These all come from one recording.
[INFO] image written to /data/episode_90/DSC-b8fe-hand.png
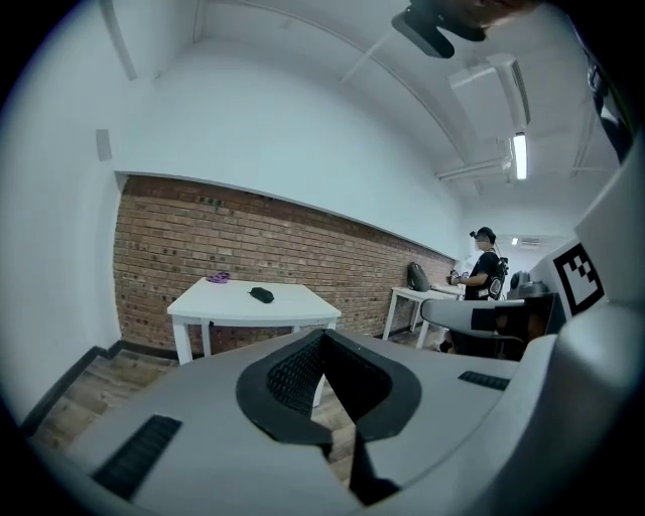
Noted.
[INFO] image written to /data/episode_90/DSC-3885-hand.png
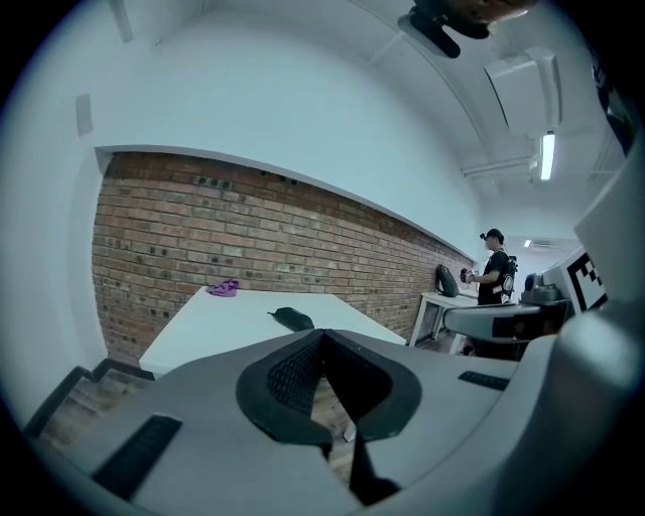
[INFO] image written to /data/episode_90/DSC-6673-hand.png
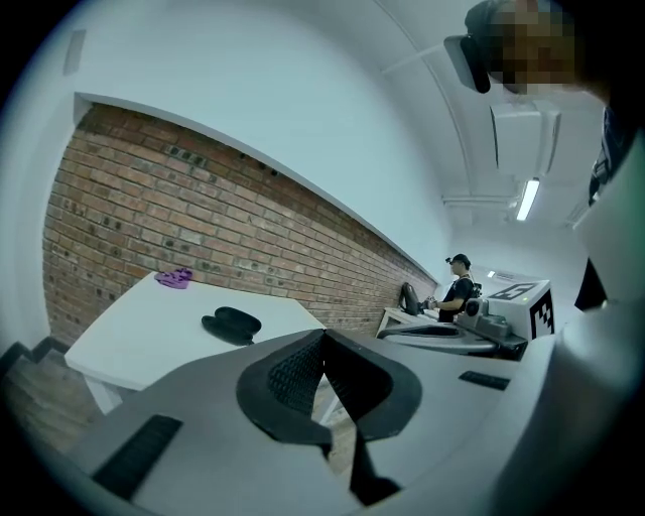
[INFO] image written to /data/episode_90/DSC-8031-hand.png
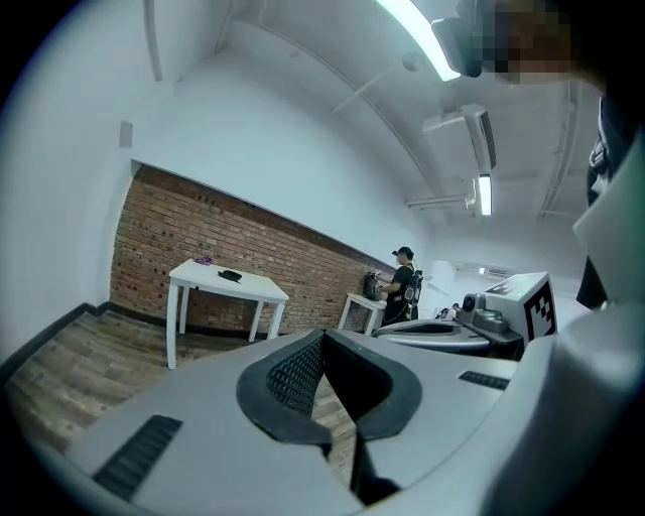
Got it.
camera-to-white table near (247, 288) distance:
3 feet
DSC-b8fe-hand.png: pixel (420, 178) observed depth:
6 feet
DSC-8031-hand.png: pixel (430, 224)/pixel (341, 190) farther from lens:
Pixel (430, 224)
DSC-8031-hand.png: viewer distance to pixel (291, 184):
5 feet
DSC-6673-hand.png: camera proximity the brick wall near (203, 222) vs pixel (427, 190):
The brick wall near (203, 222)
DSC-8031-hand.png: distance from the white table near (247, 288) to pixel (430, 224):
15 feet
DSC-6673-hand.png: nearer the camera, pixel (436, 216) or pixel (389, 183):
Pixel (389, 183)
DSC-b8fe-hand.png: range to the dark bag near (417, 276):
6 feet
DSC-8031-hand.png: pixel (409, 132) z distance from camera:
6 feet
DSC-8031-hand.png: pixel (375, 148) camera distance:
7 feet
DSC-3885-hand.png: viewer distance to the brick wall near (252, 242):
3 feet
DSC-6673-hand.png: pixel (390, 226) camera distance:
4 feet
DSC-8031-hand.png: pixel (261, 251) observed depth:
5 feet
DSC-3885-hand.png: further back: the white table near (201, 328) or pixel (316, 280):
Pixel (316, 280)
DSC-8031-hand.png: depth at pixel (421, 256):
12 feet
